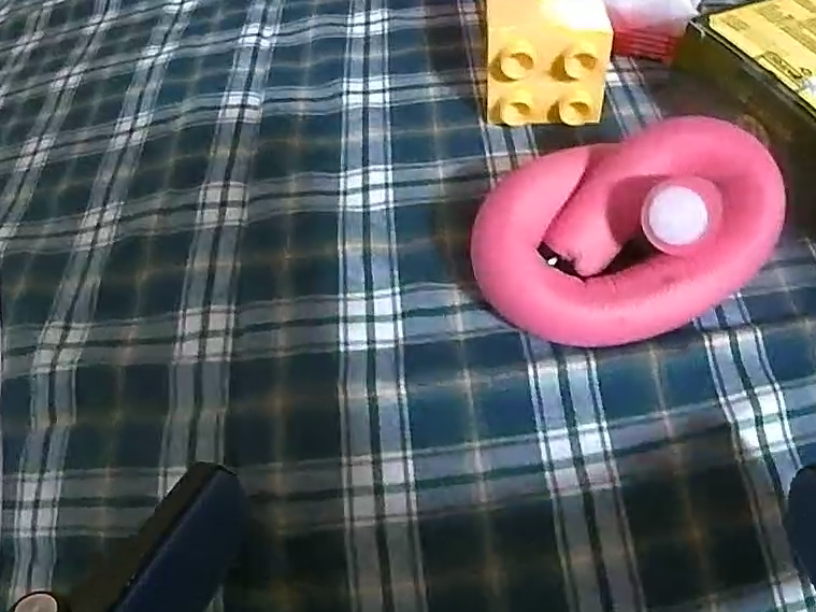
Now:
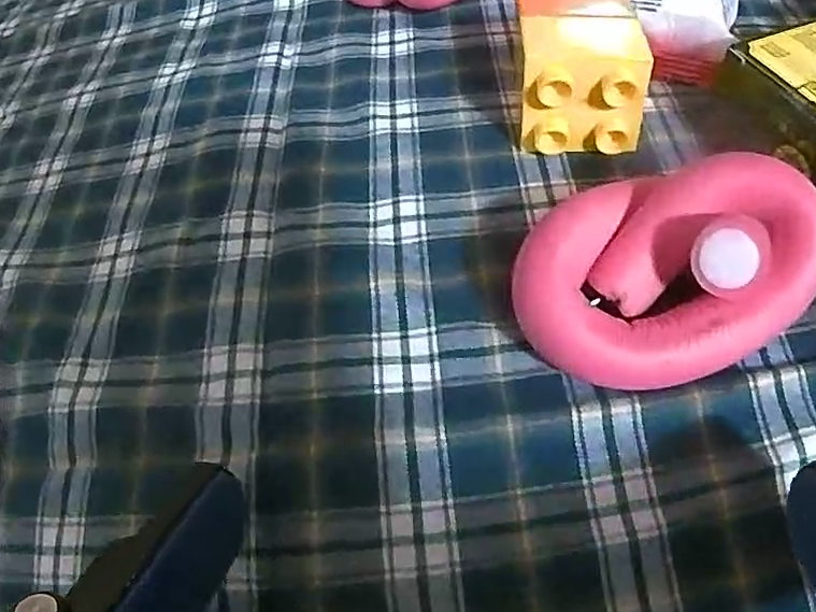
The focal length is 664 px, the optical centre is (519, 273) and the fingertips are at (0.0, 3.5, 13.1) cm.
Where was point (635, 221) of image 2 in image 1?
[591, 183]
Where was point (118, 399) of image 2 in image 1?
[97, 359]
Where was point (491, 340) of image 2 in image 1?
[453, 300]
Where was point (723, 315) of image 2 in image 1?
[675, 273]
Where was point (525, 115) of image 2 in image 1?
[490, 88]
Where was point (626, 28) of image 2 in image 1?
[587, 3]
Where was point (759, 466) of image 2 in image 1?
[714, 423]
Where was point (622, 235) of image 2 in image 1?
[578, 197]
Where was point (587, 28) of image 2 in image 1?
[550, 4]
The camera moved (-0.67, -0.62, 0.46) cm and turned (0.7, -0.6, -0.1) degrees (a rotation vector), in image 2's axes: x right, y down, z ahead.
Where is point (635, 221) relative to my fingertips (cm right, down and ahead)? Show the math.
In image 1: (591, 183)
Lens distortion: small
With the camera's turn undone = (591, 183) rotated by (-0.7, 0.6, 0.1) degrees = (598, 191)
Disparity in x = 598 - 635 = -37 px
Pixels from centre = 598 - 519 = 79 px
Depth = (focal length × move right - pixels from centre × move ahead) / disparity = (664 × (-0.67) - 79 × 0.46) / (-37) = (-444.88 - 36.34) / (-37) = -481.22 / (-37) = 13.0 cm
Right of the camera = (x - centre x) × depth / focal length = (635 - 519) × 13.0 / 664 = 2.3 cm
Down from the camera = (y - centre y) × depth / focal length = (221 - 273) × 13.0 / 664 = -1.0 cm
Offset = (right, down, depth) - fingertips = (2.3, -1.0, 13.0) - (0.0, 3.5, 13.1) = (2.3, -4.5, -0.1) cm
Would the fingertips close on that exact spot? no
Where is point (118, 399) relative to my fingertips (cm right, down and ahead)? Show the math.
In image 1: (97, 359)
Lens distortion: too large to triangulate
Depth by eye ≈ 11.9 cm
Right of the camera ≈ -8.4 cm
Down from the camera ≈ 2.6 cm
Offset = (right, down, depth) - fingertips = (-8.4, 2.6, 11.9) - (0.0, 3.5, 13.1) = (-8.4, -0.9, -1.2) cm
Would the fingertips close on that exact spot? no
